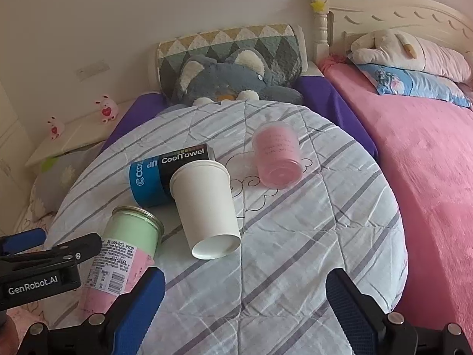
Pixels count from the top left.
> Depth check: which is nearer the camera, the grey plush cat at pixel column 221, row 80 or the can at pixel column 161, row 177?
The can is in front.
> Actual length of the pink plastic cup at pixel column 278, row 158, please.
Best guess, 9.0 centimeters.
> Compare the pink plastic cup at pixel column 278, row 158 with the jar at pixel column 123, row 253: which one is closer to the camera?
Should be the jar.
